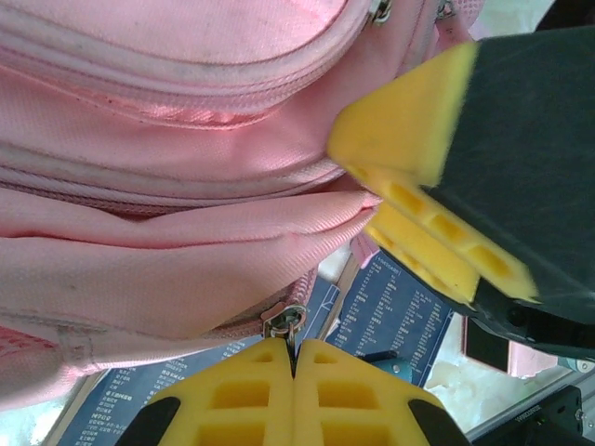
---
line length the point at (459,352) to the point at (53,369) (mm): 373
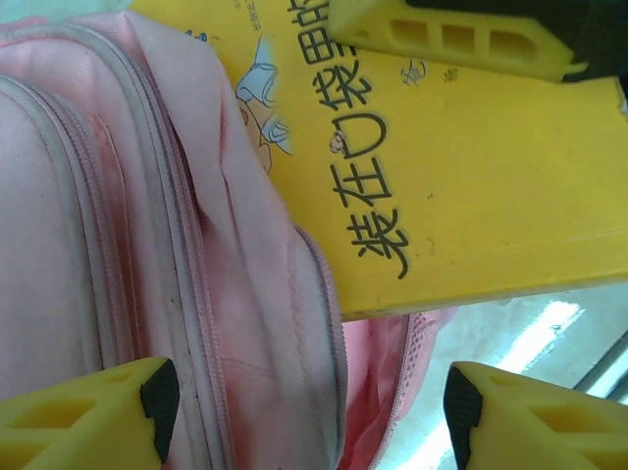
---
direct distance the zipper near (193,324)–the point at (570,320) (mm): 263
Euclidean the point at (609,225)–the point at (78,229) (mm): 130
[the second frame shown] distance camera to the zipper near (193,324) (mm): 105
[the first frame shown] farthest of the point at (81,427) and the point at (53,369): point at (81,427)
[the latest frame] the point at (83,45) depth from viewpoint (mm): 131
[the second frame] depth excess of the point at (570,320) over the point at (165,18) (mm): 119
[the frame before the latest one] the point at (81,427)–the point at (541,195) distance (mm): 259
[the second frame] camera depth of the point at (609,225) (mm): 81
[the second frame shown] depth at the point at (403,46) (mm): 96
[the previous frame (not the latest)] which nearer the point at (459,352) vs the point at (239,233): point at (239,233)
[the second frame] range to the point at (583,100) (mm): 83
